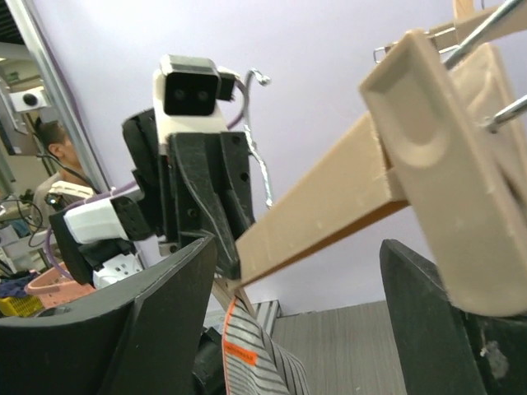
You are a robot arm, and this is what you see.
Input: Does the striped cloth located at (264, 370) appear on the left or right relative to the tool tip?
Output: Left.
